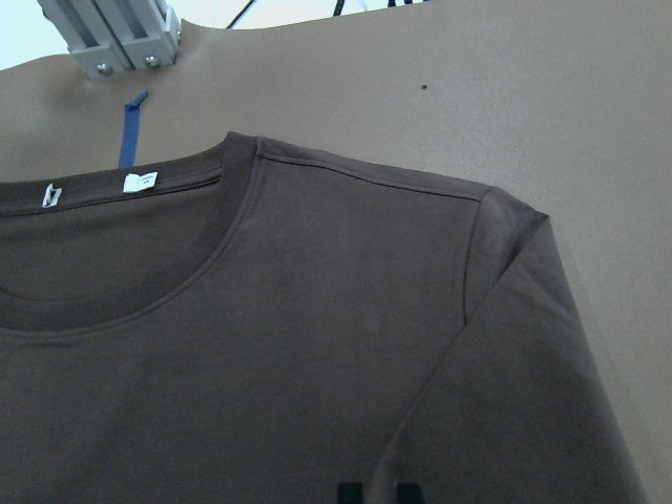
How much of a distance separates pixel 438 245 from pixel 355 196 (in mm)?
53

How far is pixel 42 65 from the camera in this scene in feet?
1.140

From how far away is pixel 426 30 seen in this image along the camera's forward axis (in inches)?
12.62

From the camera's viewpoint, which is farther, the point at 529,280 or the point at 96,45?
the point at 96,45

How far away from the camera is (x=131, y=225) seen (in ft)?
0.899

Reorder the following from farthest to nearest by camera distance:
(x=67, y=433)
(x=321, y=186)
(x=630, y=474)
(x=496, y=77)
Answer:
(x=496, y=77) > (x=321, y=186) > (x=67, y=433) > (x=630, y=474)

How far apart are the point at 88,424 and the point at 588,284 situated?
0.242 metres

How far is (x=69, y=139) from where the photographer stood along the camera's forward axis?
0.311 meters

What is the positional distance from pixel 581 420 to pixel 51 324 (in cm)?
25.6

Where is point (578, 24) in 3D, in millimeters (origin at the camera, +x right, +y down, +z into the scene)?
(153, -144, 308)

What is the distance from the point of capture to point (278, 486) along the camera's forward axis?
204 millimetres

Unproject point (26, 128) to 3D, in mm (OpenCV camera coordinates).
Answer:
(-205, -81, 320)

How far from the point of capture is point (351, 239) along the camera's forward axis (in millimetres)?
254

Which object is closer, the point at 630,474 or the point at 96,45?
the point at 630,474

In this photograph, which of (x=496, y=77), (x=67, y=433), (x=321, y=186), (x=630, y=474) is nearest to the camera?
(x=630, y=474)

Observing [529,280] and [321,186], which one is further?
[321,186]

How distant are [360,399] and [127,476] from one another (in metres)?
0.107

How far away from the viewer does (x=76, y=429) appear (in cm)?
22.3

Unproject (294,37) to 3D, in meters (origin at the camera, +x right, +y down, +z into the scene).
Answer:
(-0.029, -0.146, 0.332)

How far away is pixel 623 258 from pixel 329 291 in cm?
14.3

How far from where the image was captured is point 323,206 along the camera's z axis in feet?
0.872

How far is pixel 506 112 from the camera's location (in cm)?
28.2

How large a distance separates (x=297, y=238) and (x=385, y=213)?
0.049 m
